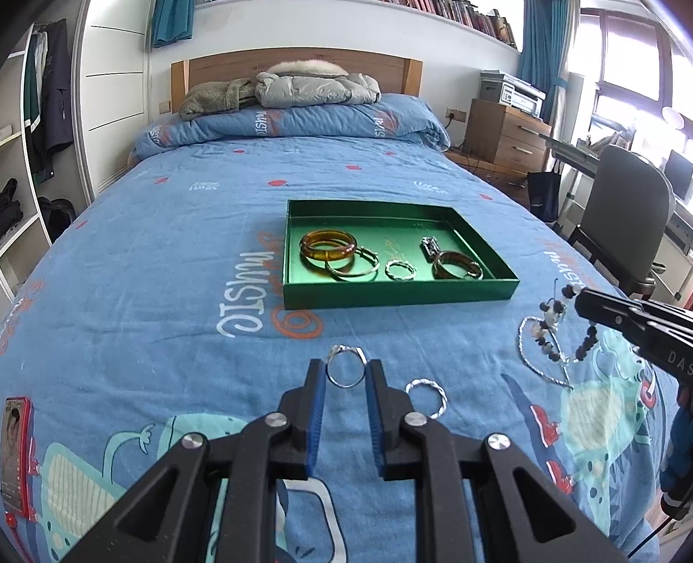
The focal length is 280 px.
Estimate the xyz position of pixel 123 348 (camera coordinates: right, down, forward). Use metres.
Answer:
(-0.239, 0.069, 0.218)

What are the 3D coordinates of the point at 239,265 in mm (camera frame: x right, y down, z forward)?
(-139, -21, 338)

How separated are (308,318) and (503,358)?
21.5cm

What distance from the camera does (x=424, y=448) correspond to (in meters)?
0.06

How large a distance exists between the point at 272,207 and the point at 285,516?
465 mm

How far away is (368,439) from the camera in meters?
0.19

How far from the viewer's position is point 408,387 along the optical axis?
0.744ft

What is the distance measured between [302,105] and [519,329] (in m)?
1.22

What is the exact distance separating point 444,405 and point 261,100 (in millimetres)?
1294

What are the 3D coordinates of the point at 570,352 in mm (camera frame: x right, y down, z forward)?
(294, 89, 264)

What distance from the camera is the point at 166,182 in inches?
23.92

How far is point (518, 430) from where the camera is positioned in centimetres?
19.0

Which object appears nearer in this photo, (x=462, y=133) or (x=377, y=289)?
(x=377, y=289)

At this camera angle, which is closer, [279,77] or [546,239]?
[546,239]

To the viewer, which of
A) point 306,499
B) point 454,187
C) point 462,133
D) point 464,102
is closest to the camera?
point 306,499

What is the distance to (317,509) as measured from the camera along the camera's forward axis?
5.77 inches

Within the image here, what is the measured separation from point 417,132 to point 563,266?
1075 mm

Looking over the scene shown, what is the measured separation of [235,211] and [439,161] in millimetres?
894

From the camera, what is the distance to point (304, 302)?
0.28m

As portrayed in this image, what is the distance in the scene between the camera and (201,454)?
0.180 ft

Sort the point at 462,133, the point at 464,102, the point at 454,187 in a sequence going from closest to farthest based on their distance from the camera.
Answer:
the point at 454,187 < the point at 464,102 < the point at 462,133

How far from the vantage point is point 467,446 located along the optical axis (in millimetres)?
65

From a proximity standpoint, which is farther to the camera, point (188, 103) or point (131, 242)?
point (188, 103)
